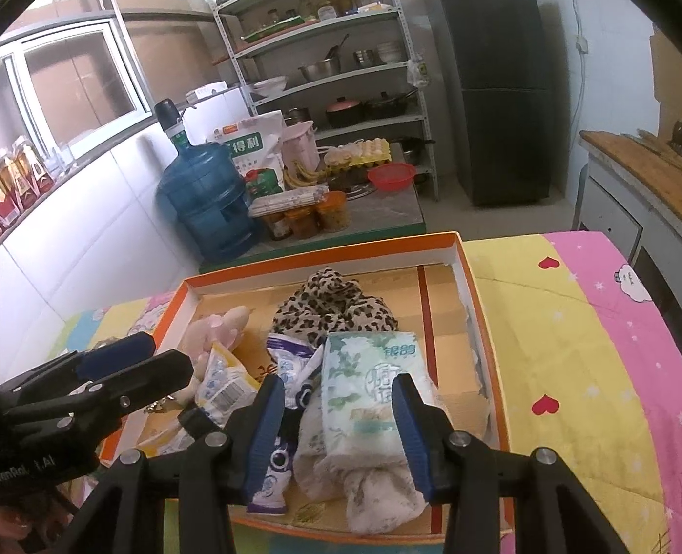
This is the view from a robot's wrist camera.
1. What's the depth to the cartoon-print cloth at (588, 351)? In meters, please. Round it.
0.16 m.
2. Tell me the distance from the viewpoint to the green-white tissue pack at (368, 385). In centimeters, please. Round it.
15 cm.
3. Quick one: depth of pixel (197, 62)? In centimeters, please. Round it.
139 cm.
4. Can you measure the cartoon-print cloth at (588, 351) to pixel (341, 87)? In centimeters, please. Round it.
205 cm.
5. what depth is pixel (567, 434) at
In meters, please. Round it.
0.13 m.
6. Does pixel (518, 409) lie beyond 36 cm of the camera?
No.
